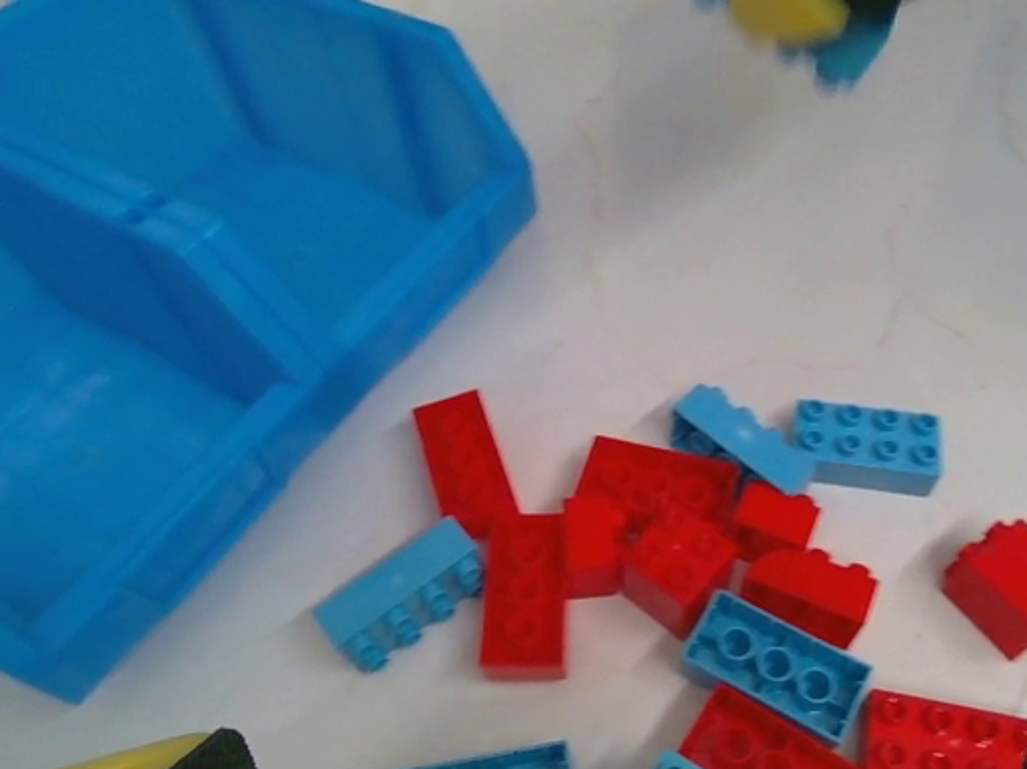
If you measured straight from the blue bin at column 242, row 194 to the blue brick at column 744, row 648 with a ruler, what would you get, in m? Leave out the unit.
0.387
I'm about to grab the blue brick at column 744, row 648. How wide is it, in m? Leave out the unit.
0.030
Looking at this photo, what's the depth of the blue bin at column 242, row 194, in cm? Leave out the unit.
45.6
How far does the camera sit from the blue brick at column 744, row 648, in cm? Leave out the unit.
29.9
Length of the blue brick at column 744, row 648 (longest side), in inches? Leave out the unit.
2.5
